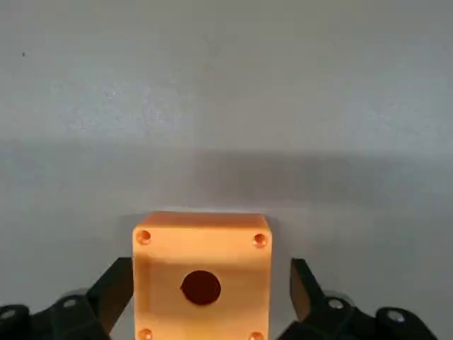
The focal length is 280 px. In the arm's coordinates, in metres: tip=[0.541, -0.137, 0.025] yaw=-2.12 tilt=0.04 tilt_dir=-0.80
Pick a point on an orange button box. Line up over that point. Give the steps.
Orange button box: at (202, 275)
Where the gripper would land: (213, 263)
Gap right in the image ≈ -0.006 m
Gap up in the image ≈ -0.005 m
Image right, in the arm's axes = (cos(yaw), sin(yaw)) = (cos(-2.12), sin(-2.12)) = (-0.522, -0.853)
Image up, in the arm's axes = (-sin(yaw), cos(yaw)) = (0.853, -0.522)
Move = gap right × image right + gap up × image up = -0.006 × (-0.522, -0.853) + (-0.005) × (0.853, -0.522) = (-0.001, 0.008) m
New position = tip + move = (0.541, -0.137) + (-0.001, 0.008) = (0.540, -0.129) m
Length of the move = √((-0.001)² + 0.008²) = 0.008 m
Lined up before moving (within 0.02 m)? 0.008 < 0.02, so yes
